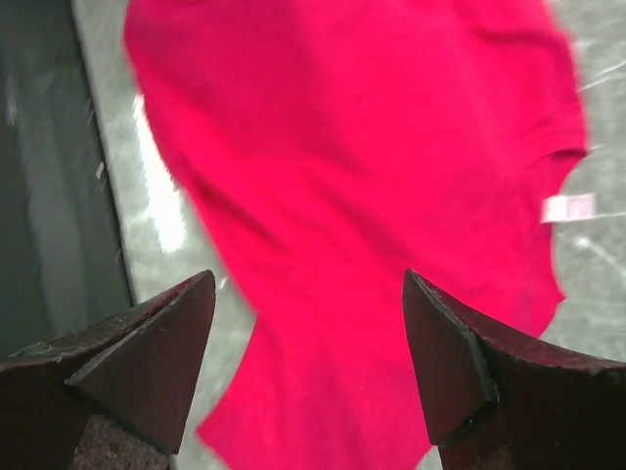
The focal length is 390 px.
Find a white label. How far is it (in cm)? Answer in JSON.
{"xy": [559, 208], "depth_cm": 37.7}
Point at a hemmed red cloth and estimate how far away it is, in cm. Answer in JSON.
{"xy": [350, 142], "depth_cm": 36.6}
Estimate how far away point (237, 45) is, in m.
0.336
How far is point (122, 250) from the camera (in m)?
0.338
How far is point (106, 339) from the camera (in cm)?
8.2
